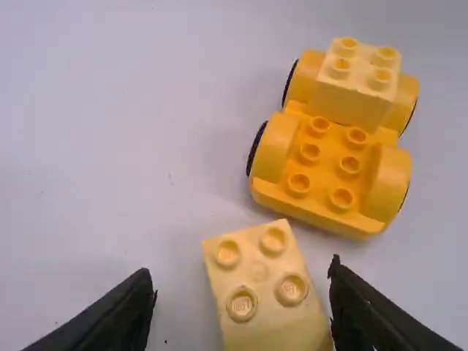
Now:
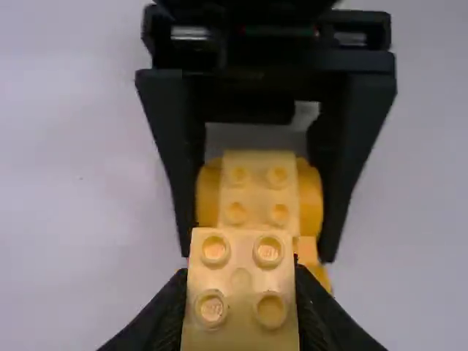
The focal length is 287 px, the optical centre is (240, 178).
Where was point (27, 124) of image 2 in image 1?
[147, 14]
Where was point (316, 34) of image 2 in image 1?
out of view
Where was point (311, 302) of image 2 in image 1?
on the gripper
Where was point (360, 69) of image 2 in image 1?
out of view
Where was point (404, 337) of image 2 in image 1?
out of view
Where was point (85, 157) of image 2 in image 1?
[193, 47]
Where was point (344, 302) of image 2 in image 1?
[422, 214]
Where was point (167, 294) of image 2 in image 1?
on the gripper
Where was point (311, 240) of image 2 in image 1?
moved
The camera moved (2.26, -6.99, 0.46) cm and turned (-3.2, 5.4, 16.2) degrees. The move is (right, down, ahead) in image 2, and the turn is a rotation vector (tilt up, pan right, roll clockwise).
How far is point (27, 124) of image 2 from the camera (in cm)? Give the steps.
In image 1: (147, 14)
Lens distortion: small
With the camera's turn undone = (147, 14) rotated by (3.2, -5.4, -16.2) degrees = (64, 24)
Parallax in y = 24 − 124 = -100 px
Pixels from centre = 24 − 178 = -154 px
Depth = (focal length × move down − pixels from centre × move ahead) / parallax = (287 × (-6.99) − (-154) × 0.46) / (-100) = (-2006.13 − (-70.84)) / (-100) = -1935.29 / (-100) = 19.4 cm
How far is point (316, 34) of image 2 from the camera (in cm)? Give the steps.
In image 1: out of view, so can't triangulate
Depth by eye ≈ 10.9 cm
